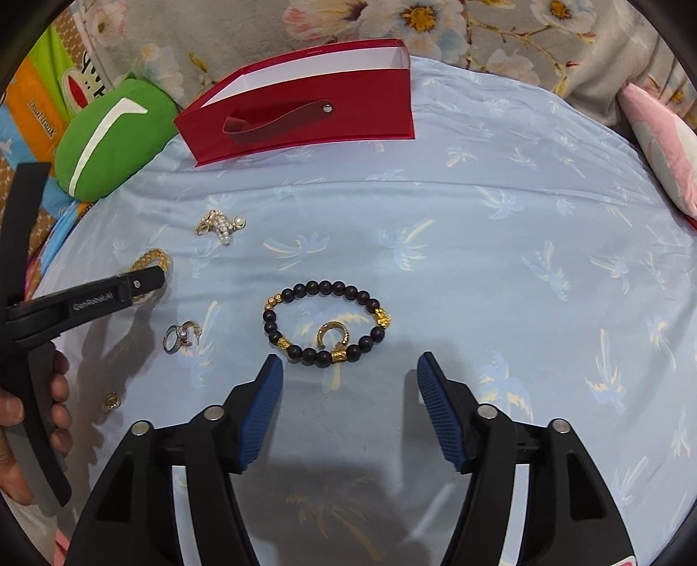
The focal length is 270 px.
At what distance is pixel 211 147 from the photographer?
0.313 m

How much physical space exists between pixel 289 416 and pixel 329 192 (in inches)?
7.15

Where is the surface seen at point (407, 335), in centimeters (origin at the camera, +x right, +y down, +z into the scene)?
(3.1, 2.3, 14.3)

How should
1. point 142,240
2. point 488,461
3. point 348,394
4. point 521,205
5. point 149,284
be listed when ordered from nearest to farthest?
point 488,461, point 348,394, point 149,284, point 521,205, point 142,240

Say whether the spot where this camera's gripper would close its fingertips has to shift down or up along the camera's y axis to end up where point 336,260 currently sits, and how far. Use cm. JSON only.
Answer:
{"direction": "up", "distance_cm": 5.8}

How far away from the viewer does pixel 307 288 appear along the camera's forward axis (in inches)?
6.52

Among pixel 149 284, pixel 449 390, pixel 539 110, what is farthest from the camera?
pixel 539 110

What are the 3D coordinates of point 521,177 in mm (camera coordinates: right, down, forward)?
(177, -119, 220)

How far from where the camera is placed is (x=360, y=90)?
0.235m

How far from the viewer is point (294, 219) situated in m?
0.211

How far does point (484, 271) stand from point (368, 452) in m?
0.128

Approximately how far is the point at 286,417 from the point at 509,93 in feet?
1.841

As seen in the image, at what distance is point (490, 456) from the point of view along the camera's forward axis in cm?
5.4

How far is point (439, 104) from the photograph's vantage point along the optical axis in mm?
336

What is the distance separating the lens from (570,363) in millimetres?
115

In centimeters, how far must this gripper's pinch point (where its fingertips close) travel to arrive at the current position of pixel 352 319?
3.2

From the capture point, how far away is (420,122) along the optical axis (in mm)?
308

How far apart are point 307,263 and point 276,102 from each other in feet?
0.737

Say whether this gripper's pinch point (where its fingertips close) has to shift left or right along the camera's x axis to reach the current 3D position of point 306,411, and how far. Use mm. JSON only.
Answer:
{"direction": "left", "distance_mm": 23}

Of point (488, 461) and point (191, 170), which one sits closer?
point (488, 461)

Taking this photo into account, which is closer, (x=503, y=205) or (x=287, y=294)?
(x=287, y=294)

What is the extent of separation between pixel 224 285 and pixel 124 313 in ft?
0.384

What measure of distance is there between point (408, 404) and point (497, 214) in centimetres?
16.3

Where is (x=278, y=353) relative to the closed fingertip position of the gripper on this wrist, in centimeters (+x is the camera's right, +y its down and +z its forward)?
(-4.2, -0.2, 1.7)

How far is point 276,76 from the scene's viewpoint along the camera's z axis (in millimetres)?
398

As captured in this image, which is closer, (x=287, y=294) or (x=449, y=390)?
(x=449, y=390)

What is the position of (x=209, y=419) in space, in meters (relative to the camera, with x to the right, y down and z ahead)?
(-0.043, 0.039, 0.068)
